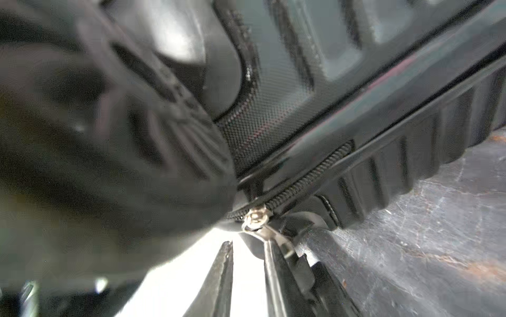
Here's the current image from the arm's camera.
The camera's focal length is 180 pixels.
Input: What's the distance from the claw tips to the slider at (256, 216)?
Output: 2cm
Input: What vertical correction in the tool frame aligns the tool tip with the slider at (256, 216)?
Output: up: 2cm
